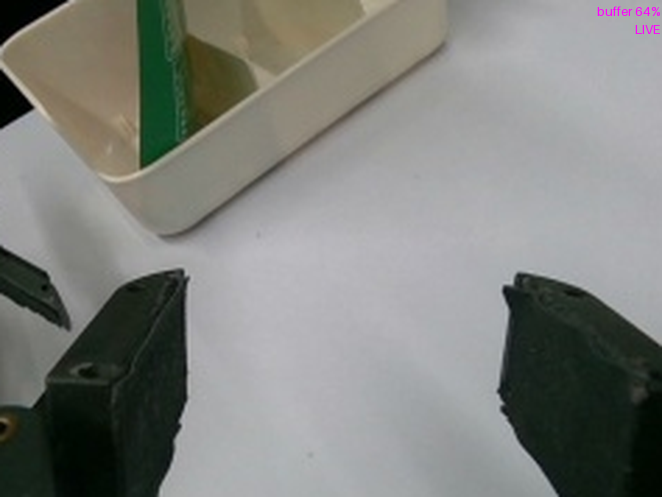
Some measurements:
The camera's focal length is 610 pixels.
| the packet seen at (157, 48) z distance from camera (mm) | 251 |
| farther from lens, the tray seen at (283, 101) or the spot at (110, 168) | spot at (110, 168) |
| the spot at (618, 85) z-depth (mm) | 303 |
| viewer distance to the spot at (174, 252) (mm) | 319 |
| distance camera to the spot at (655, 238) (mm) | 237 |
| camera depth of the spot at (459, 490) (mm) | 194 |
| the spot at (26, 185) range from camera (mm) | 416 |
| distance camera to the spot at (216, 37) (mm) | 416 |
